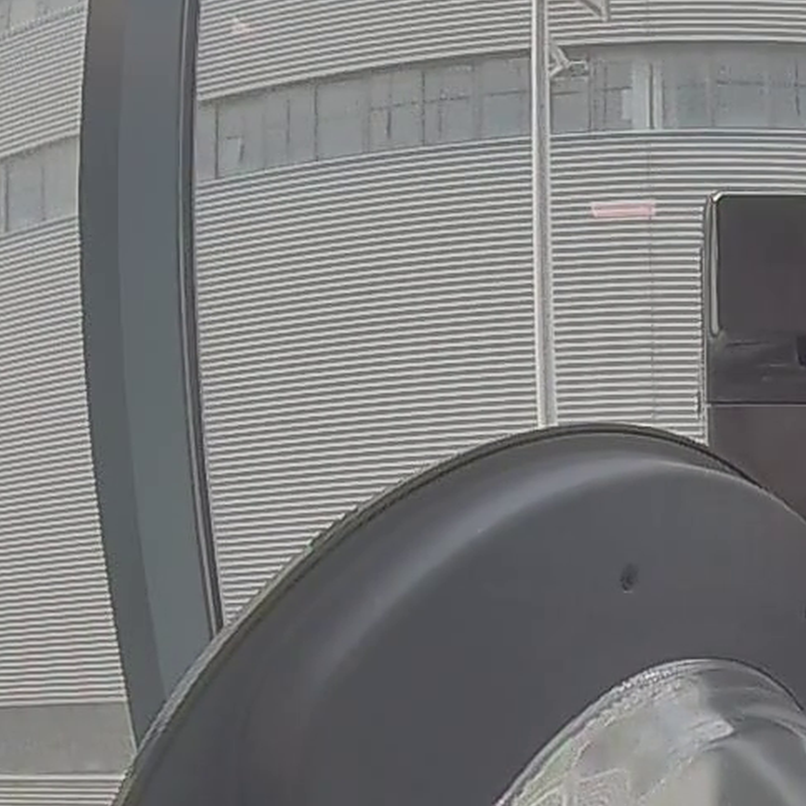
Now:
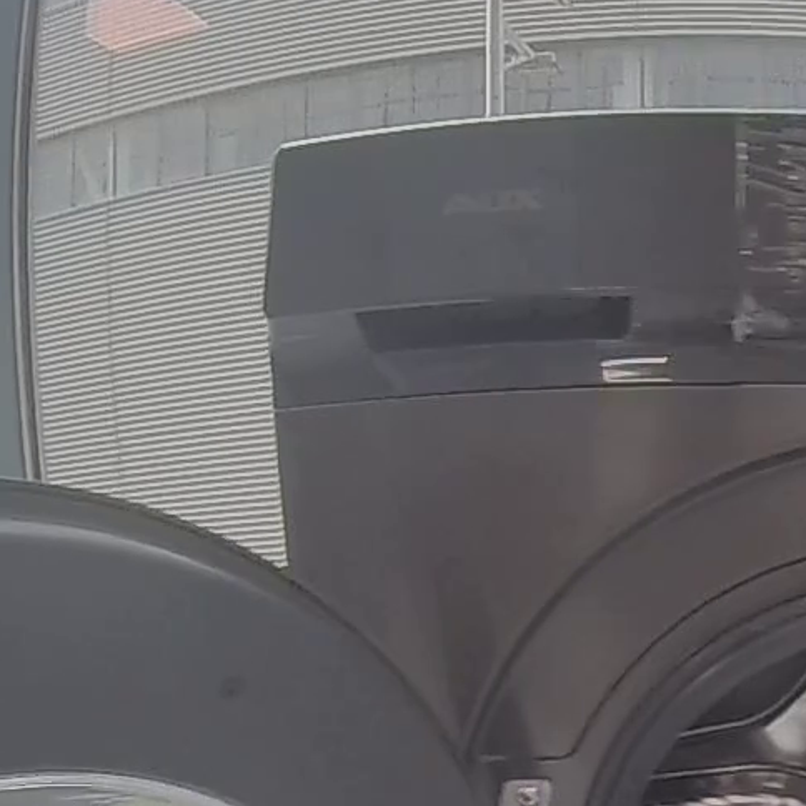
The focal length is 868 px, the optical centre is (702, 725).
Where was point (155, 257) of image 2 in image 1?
[332, 259]
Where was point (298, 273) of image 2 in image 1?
[748, 305]
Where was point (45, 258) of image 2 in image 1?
[213, 255]
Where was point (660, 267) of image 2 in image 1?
out of view
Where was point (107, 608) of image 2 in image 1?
[758, 544]
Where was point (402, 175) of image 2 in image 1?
out of view
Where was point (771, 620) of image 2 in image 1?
out of view
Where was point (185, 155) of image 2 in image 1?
[362, 164]
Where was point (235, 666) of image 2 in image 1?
out of view
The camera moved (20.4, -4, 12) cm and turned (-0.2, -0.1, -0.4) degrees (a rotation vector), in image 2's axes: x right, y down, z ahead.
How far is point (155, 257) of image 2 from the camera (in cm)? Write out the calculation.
Same point in image 1: (332, 259)
Lens distortion: too large to triangulate
Depth by eye ≈ 91.3 cm
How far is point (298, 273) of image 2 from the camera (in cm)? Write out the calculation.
Same point in image 1: (748, 305)
Lens distortion: too large to triangulate
Depth by eye ≈ 33.4 cm
